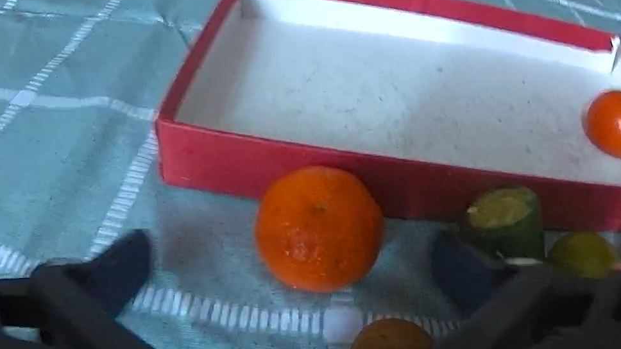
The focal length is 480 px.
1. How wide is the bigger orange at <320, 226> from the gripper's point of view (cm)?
Approximately 4.2 cm.
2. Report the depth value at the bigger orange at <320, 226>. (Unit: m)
The depth is 0.148 m.
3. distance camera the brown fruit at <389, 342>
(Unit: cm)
Roughly 12.7 cm from the viewpoint.
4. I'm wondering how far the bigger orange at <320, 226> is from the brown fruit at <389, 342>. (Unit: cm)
roughly 4.2 cm
